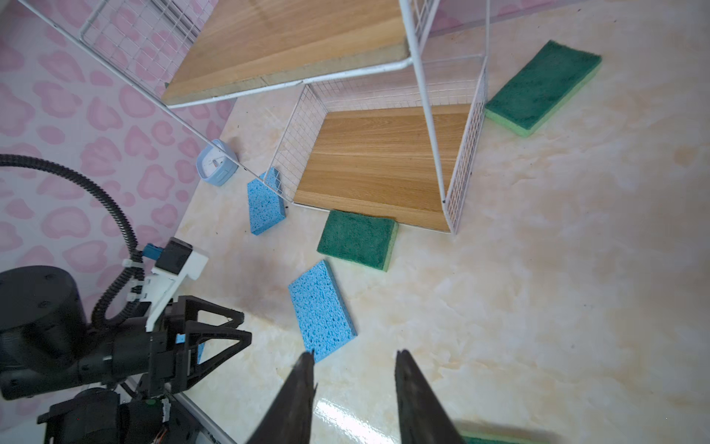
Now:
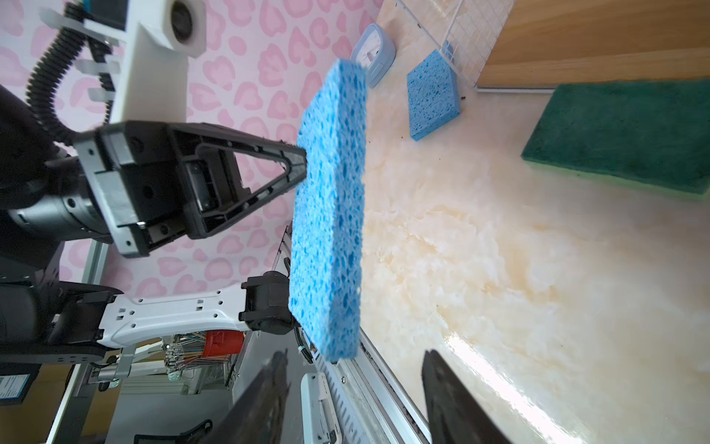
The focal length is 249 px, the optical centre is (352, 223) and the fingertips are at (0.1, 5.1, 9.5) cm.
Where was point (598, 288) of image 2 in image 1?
[357, 326]
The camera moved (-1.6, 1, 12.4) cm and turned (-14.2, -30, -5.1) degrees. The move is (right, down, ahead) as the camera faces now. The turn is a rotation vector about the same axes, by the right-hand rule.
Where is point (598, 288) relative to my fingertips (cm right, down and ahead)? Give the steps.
In image 1: (357, 326)
Lens distortion: small
Corrected for the turn = (357, 326) rotated by (14.2, 30, 5.1) degrees = (489, 274)
Shift in x = 489 - 598 = -109 px
Pixels from centre = 489 - 352 = 137 px
Depth = (focal length · move right - pixels from centre · move ahead) / shift = (249 · (-1.6) - 137 · 12.4) / (-109) = (-398.4 - 1698.8) / (-109) = -2097.2 / (-109) = 19.2 cm
Right of the camera ≈ 19.1 cm
Down from the camera ≈ 4.7 cm
Offset = (right, down, depth) - fingertips = (19.1, 4.7, 19.2) - (0.1, 5.1, 9.5) = (19.0, -0.4, 9.7) cm
Between the fingers? no
